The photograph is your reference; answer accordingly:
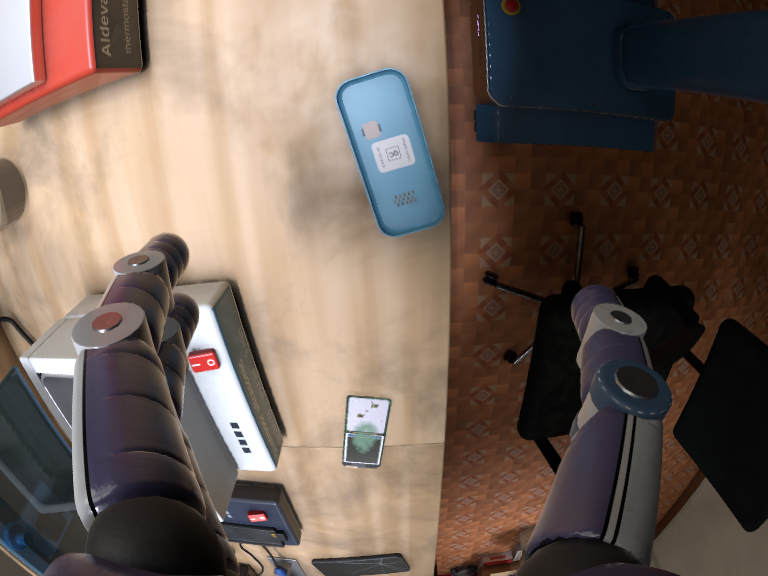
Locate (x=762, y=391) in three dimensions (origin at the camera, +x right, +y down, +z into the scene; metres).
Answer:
(0.919, 0.251, 0.621)

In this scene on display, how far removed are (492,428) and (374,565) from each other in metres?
1.32

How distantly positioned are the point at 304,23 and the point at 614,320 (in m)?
0.24

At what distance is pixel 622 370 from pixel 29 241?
448 mm

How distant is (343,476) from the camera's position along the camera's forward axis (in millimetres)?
406

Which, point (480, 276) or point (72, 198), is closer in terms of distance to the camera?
point (72, 198)

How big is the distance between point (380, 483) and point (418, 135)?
365 mm

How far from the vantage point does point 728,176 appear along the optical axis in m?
1.12

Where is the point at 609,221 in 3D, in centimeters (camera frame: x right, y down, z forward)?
(80.5, -23.7, 124.0)

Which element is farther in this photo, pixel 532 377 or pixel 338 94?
pixel 532 377

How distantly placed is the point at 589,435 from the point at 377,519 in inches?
18.76

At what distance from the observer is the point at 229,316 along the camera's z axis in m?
0.28

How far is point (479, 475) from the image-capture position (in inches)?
74.46

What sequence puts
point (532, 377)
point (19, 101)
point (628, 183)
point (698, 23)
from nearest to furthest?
point (19, 101), point (698, 23), point (532, 377), point (628, 183)

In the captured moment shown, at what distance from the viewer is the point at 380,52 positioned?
21.7 cm

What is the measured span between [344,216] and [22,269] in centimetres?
34.7

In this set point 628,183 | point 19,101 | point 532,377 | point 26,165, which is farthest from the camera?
point 628,183

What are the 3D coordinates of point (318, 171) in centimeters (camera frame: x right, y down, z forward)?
(-4.4, -7.8, 25.4)

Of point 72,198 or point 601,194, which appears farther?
point 601,194

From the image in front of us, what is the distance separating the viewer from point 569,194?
1201mm

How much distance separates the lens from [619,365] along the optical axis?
0.08 m

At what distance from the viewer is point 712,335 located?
1488mm

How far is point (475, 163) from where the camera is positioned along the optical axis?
45.82 inches
